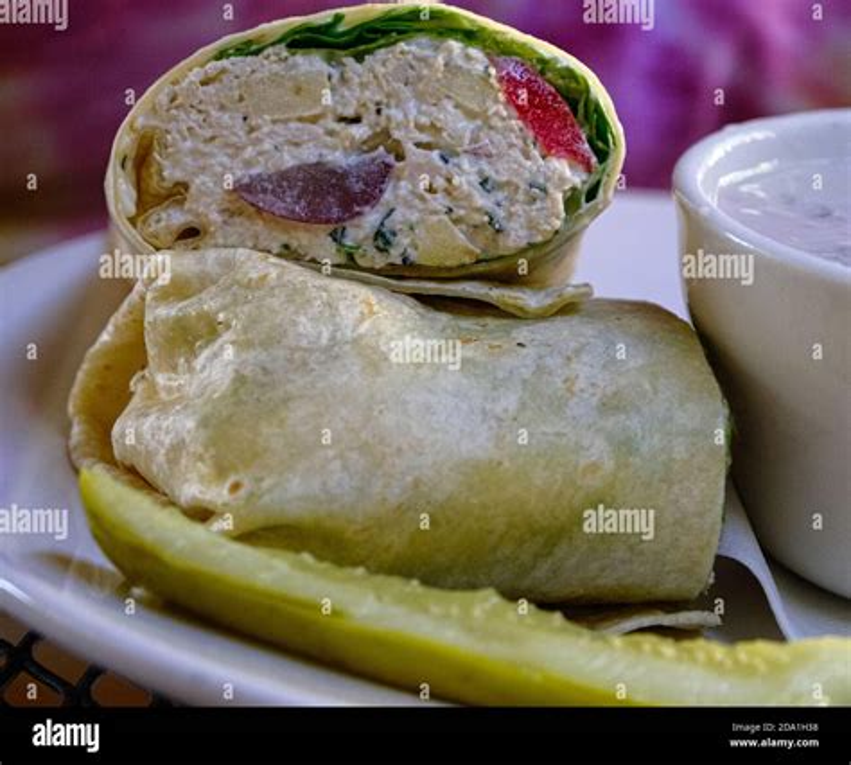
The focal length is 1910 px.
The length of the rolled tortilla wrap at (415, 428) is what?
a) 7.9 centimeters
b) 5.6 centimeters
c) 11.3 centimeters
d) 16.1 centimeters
c
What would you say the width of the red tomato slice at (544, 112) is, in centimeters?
0.9 centimeters.
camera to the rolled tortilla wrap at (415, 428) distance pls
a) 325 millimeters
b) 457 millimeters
a
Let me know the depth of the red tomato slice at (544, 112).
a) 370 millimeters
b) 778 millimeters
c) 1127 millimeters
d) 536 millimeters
a
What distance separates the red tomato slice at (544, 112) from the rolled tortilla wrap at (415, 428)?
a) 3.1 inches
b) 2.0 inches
a
